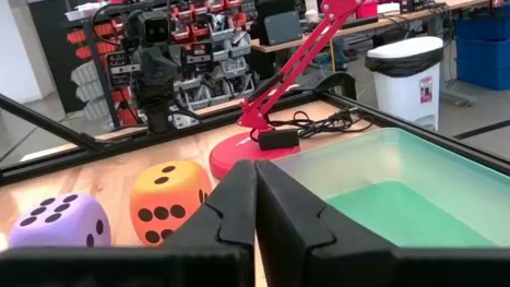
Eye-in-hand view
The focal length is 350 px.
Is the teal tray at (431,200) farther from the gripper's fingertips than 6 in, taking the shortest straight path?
yes
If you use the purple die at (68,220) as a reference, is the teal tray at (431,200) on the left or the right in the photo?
right
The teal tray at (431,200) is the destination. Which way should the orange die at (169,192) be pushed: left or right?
right
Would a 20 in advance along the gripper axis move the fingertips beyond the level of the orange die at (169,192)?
yes
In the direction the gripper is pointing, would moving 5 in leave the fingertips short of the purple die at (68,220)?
yes
